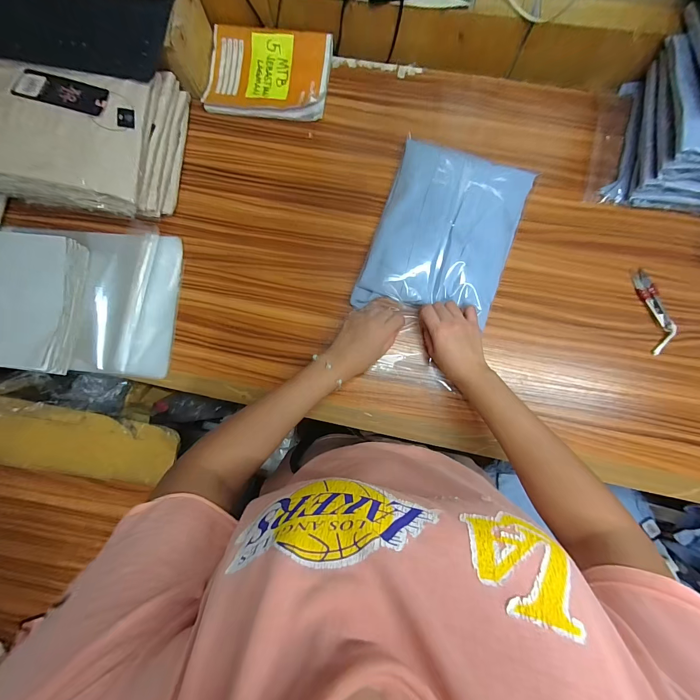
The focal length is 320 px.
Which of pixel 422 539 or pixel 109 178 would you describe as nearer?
pixel 422 539

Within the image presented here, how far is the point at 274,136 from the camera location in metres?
0.546

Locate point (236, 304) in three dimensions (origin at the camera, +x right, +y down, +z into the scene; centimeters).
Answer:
(-18.7, -7.4, 52.9)

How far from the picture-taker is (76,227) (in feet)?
1.783

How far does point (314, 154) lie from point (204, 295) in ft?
0.982

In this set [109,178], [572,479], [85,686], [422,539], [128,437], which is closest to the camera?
[85,686]

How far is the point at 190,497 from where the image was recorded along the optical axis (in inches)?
10.48

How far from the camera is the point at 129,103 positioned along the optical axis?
0.455m

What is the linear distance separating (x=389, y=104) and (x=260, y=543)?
0.647 metres

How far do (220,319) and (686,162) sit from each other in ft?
2.243

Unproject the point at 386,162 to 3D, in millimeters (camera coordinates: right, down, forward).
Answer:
(62, -314, 539)

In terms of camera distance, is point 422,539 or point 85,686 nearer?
point 85,686

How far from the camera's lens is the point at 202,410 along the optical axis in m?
0.704

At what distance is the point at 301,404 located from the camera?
40.3 centimetres

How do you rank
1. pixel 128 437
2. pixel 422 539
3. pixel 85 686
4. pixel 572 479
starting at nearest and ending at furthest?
pixel 85 686
pixel 422 539
pixel 572 479
pixel 128 437

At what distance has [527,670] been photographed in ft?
0.489

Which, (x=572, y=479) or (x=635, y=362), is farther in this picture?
(x=635, y=362)

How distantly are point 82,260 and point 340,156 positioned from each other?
45.5cm

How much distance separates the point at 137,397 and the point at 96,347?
4.42 inches

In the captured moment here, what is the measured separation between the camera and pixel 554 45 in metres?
0.503

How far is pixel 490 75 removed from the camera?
0.540m

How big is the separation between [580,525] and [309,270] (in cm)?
47.0

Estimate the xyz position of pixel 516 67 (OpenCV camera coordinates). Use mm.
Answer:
(276, -467, 533)
